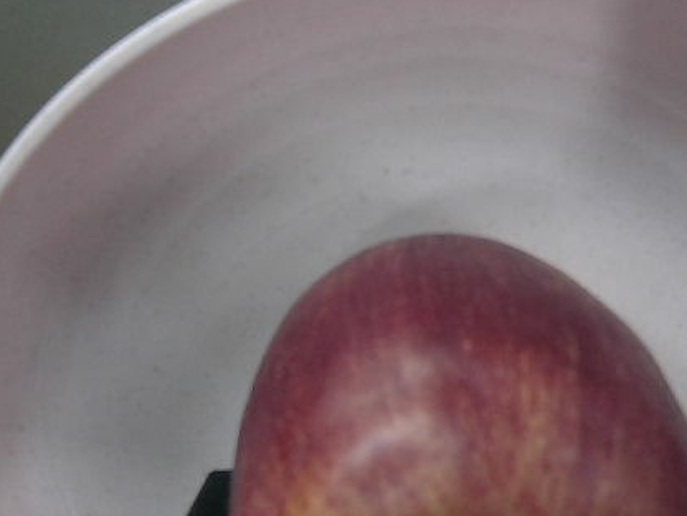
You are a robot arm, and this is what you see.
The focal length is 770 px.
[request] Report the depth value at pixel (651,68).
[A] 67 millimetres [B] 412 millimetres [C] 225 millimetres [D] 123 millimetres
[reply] [D]
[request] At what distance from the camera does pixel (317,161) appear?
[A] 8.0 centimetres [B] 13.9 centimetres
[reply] [B]
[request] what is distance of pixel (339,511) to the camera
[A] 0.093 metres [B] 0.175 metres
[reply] [A]
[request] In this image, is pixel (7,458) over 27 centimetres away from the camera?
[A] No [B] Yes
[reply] [A]
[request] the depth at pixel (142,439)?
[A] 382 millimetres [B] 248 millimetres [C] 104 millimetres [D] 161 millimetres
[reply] [D]
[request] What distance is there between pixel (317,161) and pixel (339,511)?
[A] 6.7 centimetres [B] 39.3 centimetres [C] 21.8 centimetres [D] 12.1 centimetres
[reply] [A]
